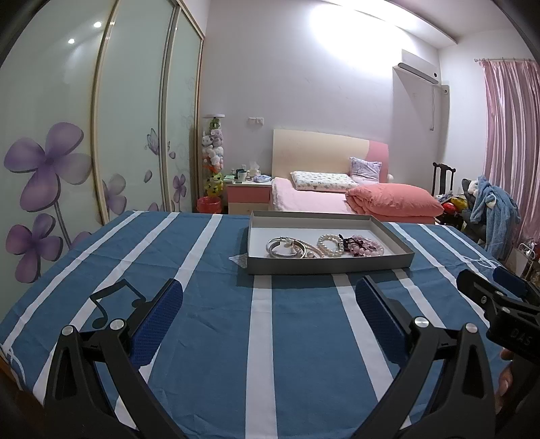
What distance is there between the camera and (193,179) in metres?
2.216

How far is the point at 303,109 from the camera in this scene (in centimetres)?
210.3

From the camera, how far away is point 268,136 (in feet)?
7.243

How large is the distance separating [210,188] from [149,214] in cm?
170.5

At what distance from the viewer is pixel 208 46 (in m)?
1.744

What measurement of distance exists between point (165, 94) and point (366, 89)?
2.222 m

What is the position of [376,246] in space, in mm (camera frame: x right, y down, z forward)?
(233, 59, 409)

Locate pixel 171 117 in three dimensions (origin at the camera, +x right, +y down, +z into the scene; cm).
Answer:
(-81.7, -85.1, 146.0)

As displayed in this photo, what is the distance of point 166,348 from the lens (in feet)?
0.588

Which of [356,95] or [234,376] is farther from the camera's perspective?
[356,95]

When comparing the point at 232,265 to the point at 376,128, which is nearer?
the point at 232,265

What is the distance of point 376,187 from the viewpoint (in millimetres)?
1397

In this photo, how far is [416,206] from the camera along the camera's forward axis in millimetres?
1199

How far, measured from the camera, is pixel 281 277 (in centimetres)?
32.2

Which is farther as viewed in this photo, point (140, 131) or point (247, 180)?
point (247, 180)

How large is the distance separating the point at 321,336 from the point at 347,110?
252.0 centimetres

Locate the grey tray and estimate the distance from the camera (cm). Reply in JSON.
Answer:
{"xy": [329, 265], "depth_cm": 32.3}

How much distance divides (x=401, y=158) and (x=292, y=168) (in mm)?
1540

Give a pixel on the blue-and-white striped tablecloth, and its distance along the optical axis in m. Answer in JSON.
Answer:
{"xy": [209, 338], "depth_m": 0.205}
